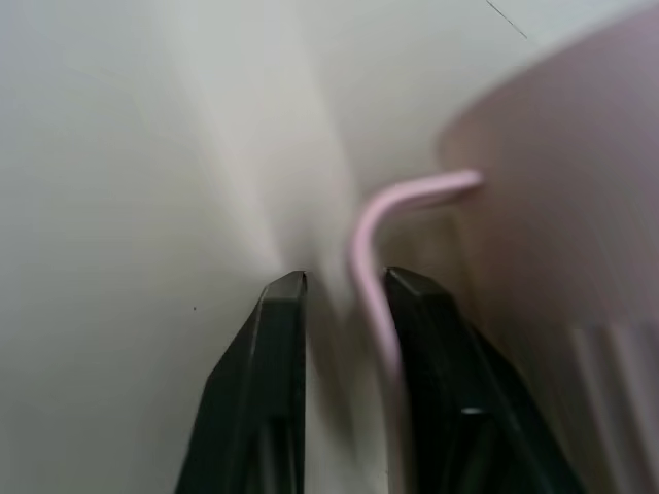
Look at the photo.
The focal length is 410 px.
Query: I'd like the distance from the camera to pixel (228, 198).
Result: approximately 10.7 cm
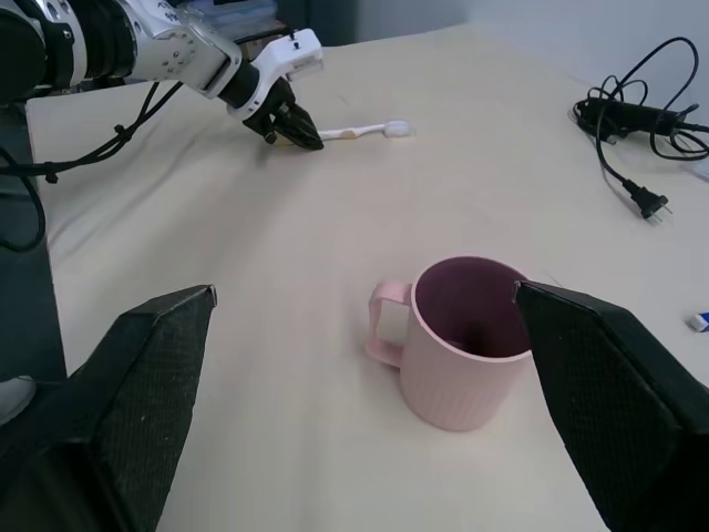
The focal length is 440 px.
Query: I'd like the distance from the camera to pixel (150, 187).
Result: approximately 47.9 cm
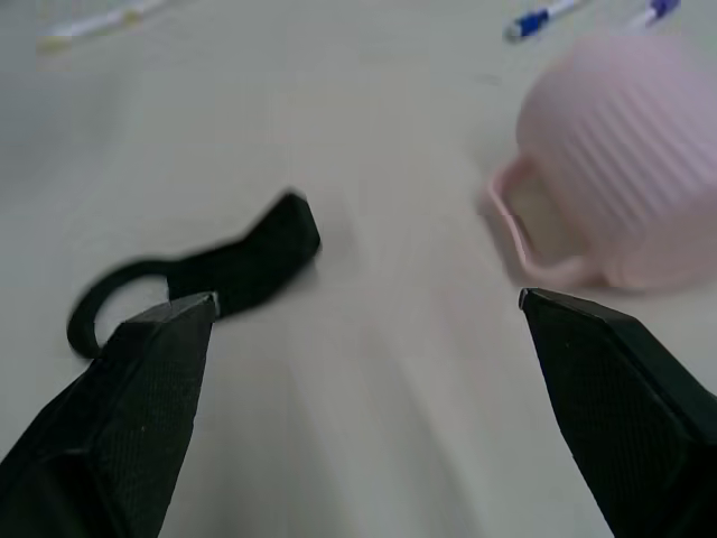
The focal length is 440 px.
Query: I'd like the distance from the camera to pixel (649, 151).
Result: approximately 16.5 cm
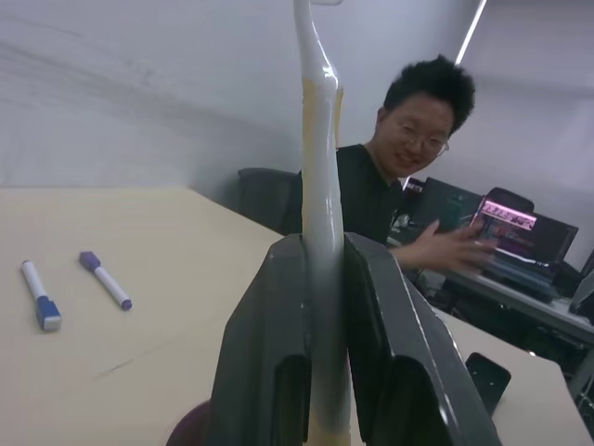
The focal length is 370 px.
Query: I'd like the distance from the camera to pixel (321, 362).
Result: approximately 8.2 cm
